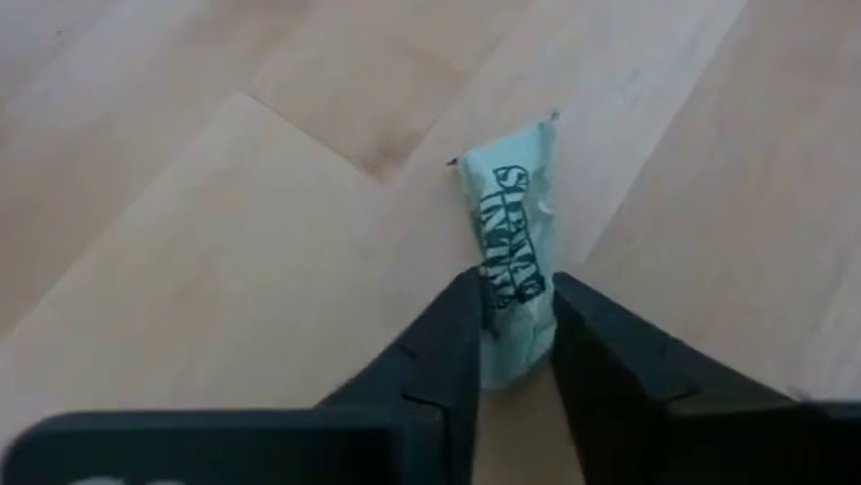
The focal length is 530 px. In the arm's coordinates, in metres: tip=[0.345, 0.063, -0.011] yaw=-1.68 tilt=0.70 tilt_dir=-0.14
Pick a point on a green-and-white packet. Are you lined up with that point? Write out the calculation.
Green-and-white packet: pixel (508, 232)
Where the gripper would land if lowered straight down: (508, 290)
Error right in the image ≈ -0.001 m
Error up in the image ≈ 0.009 m
Image right, in the arm's axes = (cos(yaw), sin(yaw)) = (cos(-1.68), sin(-1.68)) = (-0.109, -0.994)
Image up, in the arm's axes = (-sin(yaw), cos(yaw)) = (0.994, -0.109)
Move = error right × image right + error up × image up = -0.001 × (-0.109, -0.994) + 0.009 × (0.994, -0.109) = (0.009, 0.000) m
Target = tip + move = (0.345, 0.063) + (0.009, 0.000) = (0.354, 0.063) m
Length of the move = √(0.009² + 0.000²) = 0.009 m
Lined up (within 0.02 m)? 0.009 < 0.02, so yes
